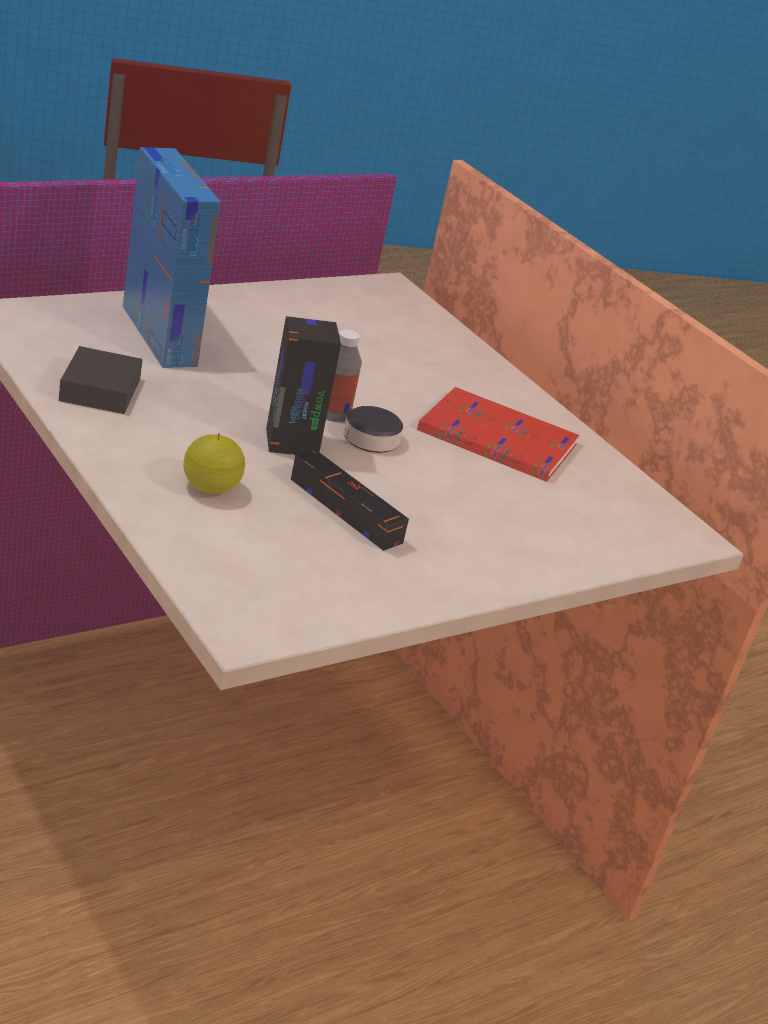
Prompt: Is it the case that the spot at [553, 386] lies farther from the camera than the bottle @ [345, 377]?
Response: yes

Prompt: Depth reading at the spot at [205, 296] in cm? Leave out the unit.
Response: 216

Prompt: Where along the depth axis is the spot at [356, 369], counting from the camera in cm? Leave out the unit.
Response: 213

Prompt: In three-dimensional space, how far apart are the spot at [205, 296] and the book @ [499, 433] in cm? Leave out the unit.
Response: 49

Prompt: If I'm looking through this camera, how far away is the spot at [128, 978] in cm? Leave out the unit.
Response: 222

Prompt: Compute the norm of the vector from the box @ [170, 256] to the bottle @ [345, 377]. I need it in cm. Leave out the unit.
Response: 31

